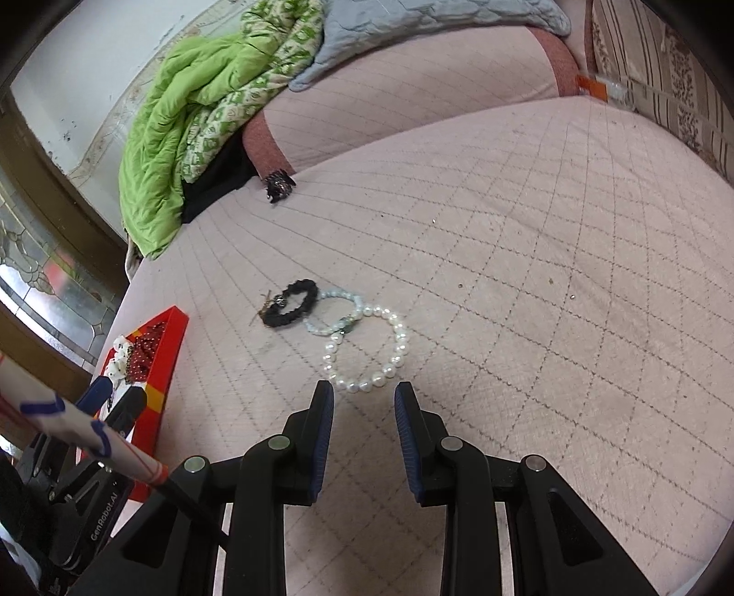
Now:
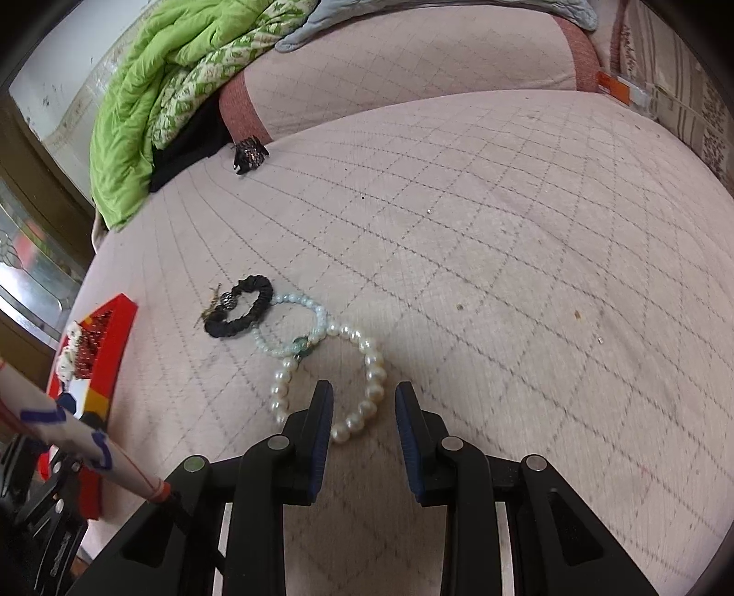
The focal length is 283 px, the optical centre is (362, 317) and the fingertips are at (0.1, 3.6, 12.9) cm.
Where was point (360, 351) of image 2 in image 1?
[390, 323]
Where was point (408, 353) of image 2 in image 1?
[425, 320]
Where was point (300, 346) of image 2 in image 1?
[345, 322]
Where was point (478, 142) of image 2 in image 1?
[471, 160]
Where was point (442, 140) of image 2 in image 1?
[442, 162]
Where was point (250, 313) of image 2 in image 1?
[302, 306]
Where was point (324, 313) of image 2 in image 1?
[360, 300]
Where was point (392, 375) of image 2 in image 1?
[413, 336]
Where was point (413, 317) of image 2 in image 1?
[426, 296]
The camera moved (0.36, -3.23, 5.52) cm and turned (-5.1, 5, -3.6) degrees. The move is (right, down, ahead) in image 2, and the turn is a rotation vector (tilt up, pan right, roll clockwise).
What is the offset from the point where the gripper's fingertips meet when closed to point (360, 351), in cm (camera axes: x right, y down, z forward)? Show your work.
Same point in image 1: (390, 323)
Lens distortion: small
Corrected for the turn = (390, 323) rotated by (5.1, -5, 3.6) degrees = (366, 299)
Disparity in y = 299 − 351 = -52 px
Pixels from centre = 299 − 317 = -18 px
Depth = (focal length × move down − pixels from centre × move ahead) / disparity = (283 × (-3.23) − (-18) × 5.52) / (-52) = (-914.09 − (-99.36)) / (-52) = -814.73 / (-52) = 15.7 cm
Right of the camera = (x − centre x) × depth / focal length = (360 − 362) × 15.7 / 283 = -0.1 cm
Down from the camera = (y − centre y) × depth / focal length = (351 − 317) × 15.7 / 283 = 1.9 cm
Offset = (right, down, depth) − fingertips = (-0.1, 1.9, 15.7) − (0.1, 3.6, 12.9) = (-0.2, -1.7, 2.8) cm
Between the fingers? no
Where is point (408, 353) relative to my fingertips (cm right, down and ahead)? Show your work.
Same point in image 1: (425, 320)
Lens distortion: small
Corrected for the turn = (425, 320) rotated by (5.1, -5, 3.6) degrees = (400, 298)
Disparity in y = 298 − 353 = -55 px
Pixels from centre = 298 − 317 = -19 px
Depth = (focal length × move down − pixels from centre × move ahead) / disparity = (283 × (-3.23) − (-19) × 5.52) / (-55) = (-914.09 − (-104.88)) / (-55) = -809.21 / (-55) = 14.7 cm
Right of the camera = (x − centre x) × depth / focal length = (408 − 362) × 14.7 / 283 = 2.4 cm
Down from the camera = (y − centre y) × depth / focal length = (353 − 317) × 14.7 / 283 = 1.9 cm
Offset = (right, down, depth) − fingertips = (2.4, 1.9, 14.7) − (0.1, 3.6, 12.9) = (2.3, -1.7, 1.8) cm
Between the fingers? no
